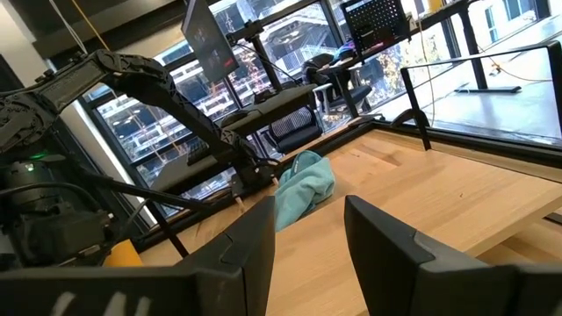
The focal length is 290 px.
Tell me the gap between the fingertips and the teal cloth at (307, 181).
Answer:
409 mm
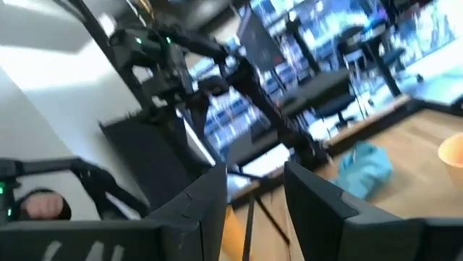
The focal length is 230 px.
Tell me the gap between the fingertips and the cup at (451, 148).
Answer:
347 mm
